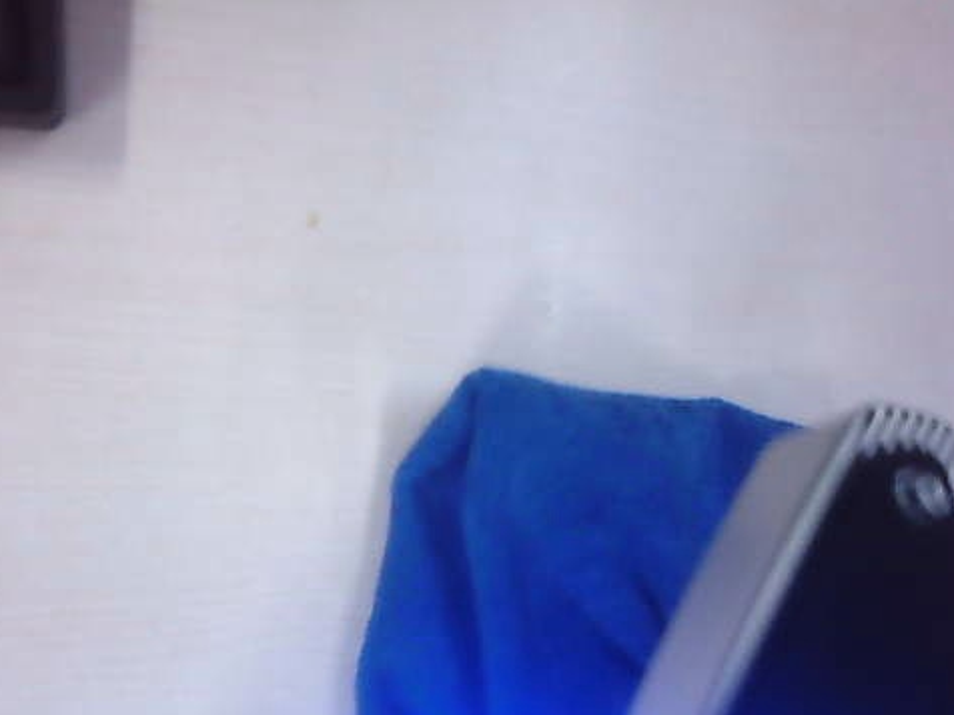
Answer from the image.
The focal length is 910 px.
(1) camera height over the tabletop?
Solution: The camera is at 23.3 cm.
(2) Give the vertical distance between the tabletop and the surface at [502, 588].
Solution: It's 1.9 cm up.
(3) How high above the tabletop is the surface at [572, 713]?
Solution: Its height is 2.1 cm.
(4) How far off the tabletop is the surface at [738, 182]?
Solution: Its height is 0.0 cm.
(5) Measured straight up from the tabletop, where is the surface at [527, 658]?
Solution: Its height is 2.0 cm.
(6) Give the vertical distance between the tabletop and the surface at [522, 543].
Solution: It's 1.8 cm up.
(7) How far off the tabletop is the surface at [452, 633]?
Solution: Its height is 1.8 cm.
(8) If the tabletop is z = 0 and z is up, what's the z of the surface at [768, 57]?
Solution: Its height is 0.0 cm.
